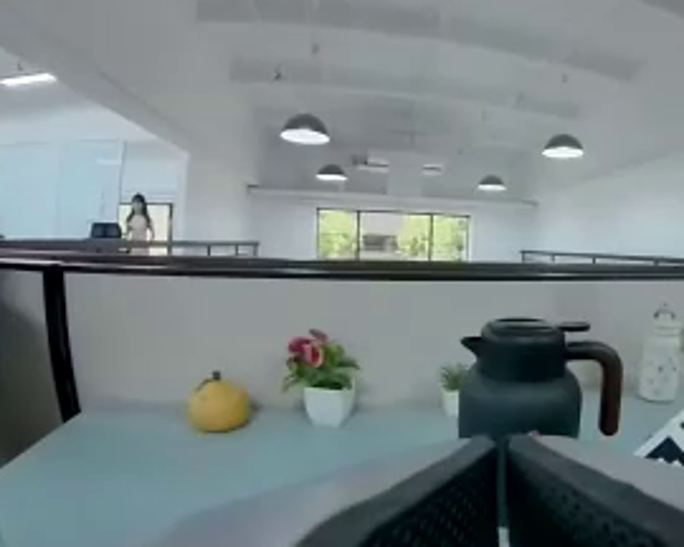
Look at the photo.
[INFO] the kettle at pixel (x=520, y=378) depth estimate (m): 0.34
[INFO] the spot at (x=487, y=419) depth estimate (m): 0.35
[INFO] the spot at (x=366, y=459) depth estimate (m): 0.52
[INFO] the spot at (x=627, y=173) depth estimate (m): 4.06
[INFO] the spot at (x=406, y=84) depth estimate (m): 4.80
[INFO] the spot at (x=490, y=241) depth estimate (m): 5.61
